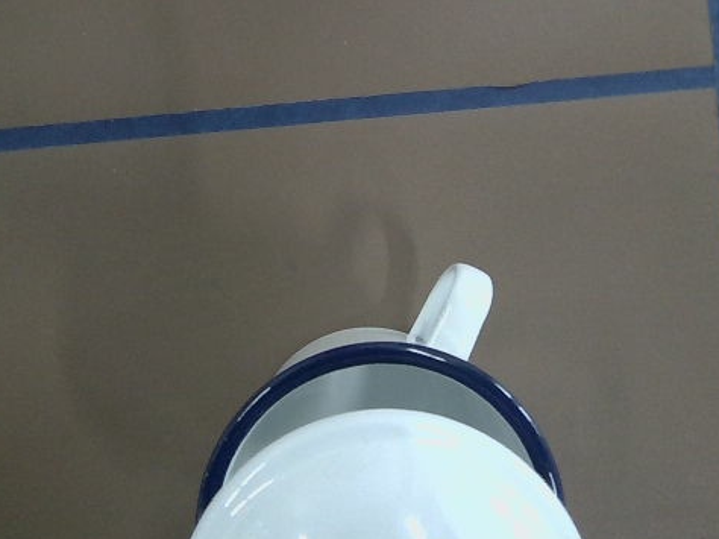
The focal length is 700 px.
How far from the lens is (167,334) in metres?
0.307

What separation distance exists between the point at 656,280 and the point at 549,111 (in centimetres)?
8.7

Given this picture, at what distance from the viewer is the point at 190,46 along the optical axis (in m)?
0.302

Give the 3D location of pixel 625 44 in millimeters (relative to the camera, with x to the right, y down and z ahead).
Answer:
(116, -98, 305)

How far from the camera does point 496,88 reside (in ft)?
1.000

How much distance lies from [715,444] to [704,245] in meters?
0.087

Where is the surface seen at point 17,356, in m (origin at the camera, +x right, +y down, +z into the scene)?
(-0.150, 0.038, 0.306)

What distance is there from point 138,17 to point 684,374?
28.4 centimetres

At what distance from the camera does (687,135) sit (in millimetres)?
307

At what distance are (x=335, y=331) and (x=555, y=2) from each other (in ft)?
0.565

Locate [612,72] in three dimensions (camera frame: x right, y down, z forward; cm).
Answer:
(11.0, -8.6, 30.5)

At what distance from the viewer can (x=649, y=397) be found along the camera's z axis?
31.2cm

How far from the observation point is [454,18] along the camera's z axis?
30.3cm

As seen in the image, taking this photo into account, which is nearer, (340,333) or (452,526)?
(452,526)

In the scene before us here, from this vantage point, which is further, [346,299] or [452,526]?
[346,299]

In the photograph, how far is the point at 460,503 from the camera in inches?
6.33

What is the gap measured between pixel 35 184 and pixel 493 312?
0.207m

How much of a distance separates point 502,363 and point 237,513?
17.4cm

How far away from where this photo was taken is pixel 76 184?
0.303 m

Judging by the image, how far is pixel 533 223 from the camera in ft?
1.010

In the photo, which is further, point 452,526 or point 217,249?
point 217,249
